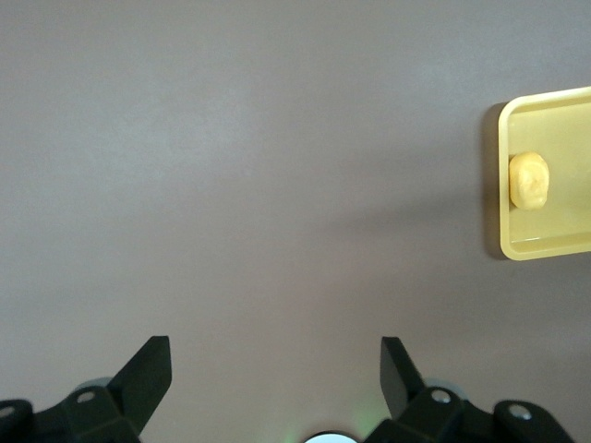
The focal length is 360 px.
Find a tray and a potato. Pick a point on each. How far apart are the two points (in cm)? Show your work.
Tray: pixel (545, 246), depth ≈ 58.6 cm
Potato: pixel (529, 180), depth ≈ 54.5 cm
Offset across the image ≈ 11.7 cm
Depth offset = 58.6 - 54.5 = 4.1 cm
Total distance = √(offset across the image² + depth offset²) = √(11.7² + 4.1²) = 12.4 cm
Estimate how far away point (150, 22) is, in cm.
54.0
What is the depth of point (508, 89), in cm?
55.3
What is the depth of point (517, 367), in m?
0.637
